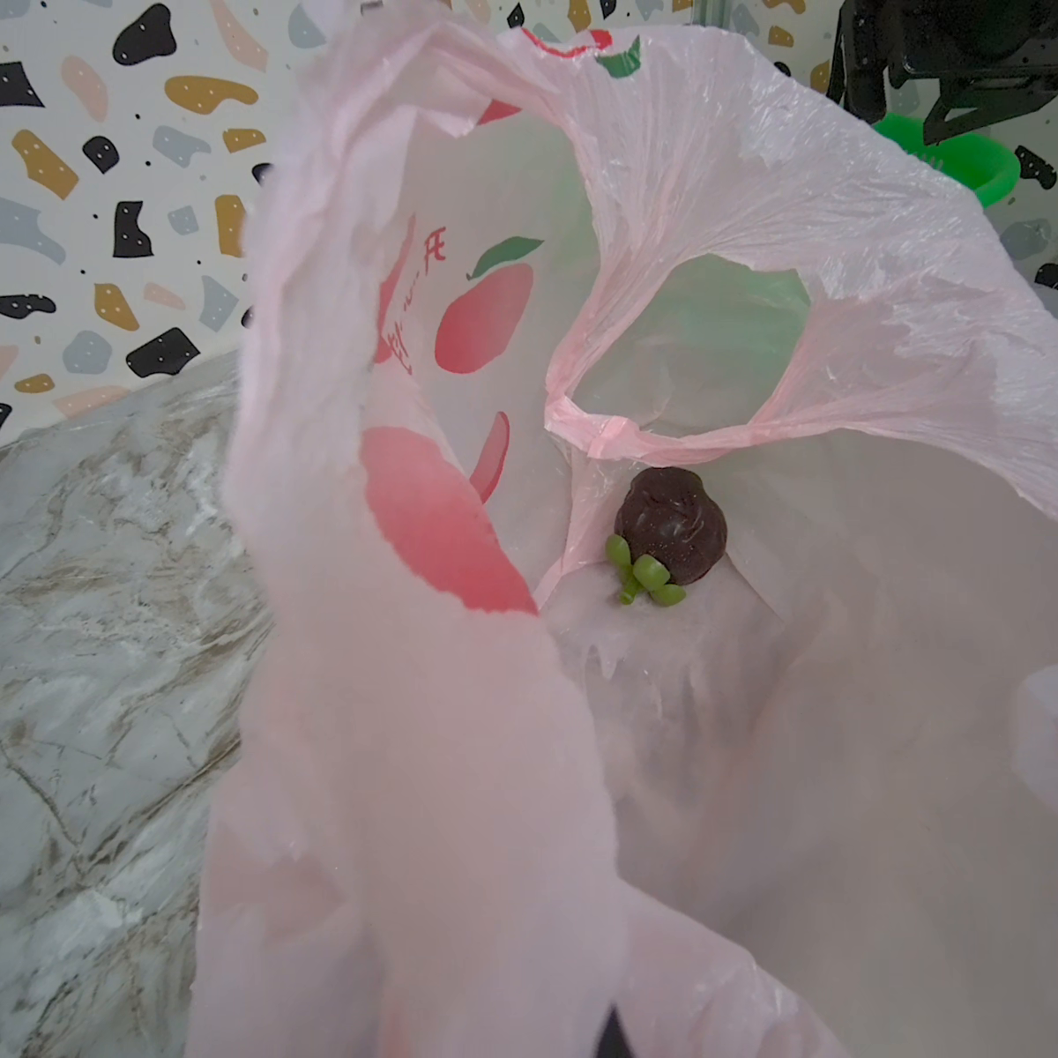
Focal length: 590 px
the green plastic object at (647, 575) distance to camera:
32 cm
